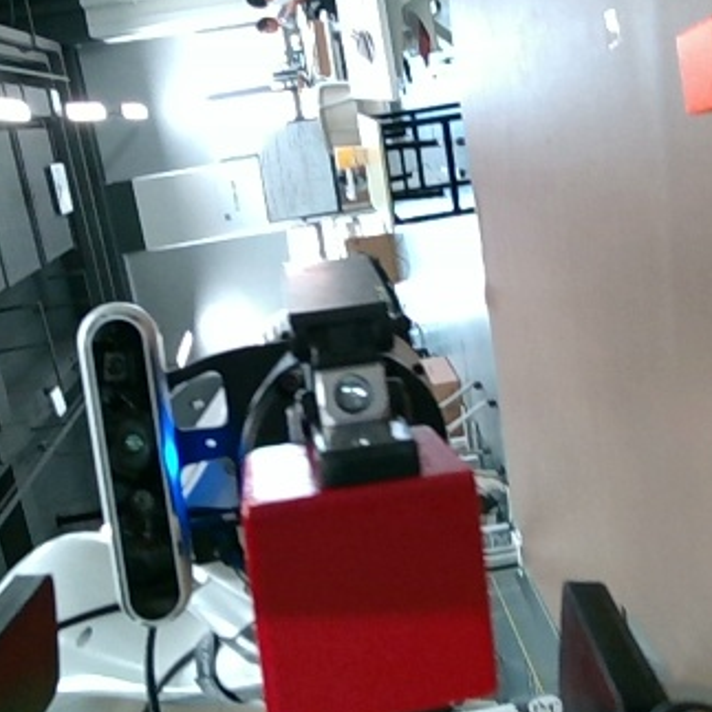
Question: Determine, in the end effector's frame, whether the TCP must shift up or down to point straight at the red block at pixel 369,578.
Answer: Down

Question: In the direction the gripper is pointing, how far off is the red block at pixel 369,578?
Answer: 54 millimeters

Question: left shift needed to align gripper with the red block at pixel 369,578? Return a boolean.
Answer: False

